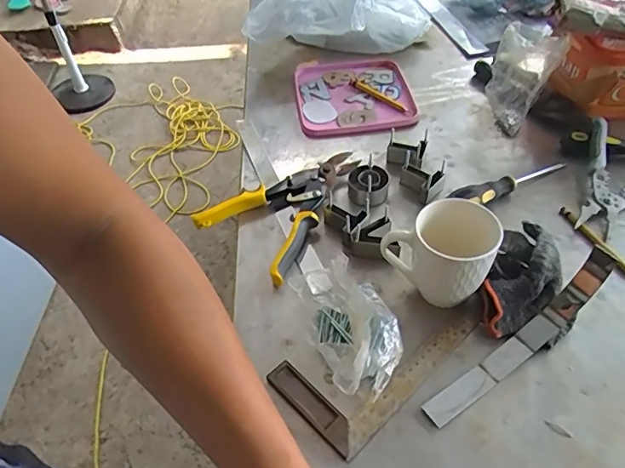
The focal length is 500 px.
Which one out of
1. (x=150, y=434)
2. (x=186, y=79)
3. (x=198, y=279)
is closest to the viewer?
(x=198, y=279)

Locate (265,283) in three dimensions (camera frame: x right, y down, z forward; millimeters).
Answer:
(-56, 59, 594)

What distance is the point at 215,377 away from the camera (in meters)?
0.327

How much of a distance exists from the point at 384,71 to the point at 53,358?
1.173 m

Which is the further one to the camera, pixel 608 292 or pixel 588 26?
pixel 588 26

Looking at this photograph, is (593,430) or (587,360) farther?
(587,360)

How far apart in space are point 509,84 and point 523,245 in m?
0.355

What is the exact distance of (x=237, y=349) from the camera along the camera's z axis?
0.345 metres

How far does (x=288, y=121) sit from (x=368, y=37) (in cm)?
24.8

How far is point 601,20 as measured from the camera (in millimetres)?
686

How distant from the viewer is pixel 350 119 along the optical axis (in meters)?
0.791

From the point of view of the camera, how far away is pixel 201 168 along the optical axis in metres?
1.914

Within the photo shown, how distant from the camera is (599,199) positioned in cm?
64.1

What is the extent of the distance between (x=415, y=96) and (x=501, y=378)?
0.493m

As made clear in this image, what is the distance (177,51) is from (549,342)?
7.650 feet

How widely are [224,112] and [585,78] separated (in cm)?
152.0

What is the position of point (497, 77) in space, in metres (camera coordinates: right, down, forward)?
(0.306, -0.260, 0.826)

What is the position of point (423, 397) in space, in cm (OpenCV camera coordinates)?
(10.9, 16.0, 48.9)

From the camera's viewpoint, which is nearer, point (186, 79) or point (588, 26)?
point (588, 26)

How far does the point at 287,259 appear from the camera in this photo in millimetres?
605

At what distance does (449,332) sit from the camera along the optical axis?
0.532m

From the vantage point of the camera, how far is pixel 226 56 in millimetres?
2432

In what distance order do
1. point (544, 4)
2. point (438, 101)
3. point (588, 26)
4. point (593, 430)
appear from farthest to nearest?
point (544, 4) → point (438, 101) → point (588, 26) → point (593, 430)
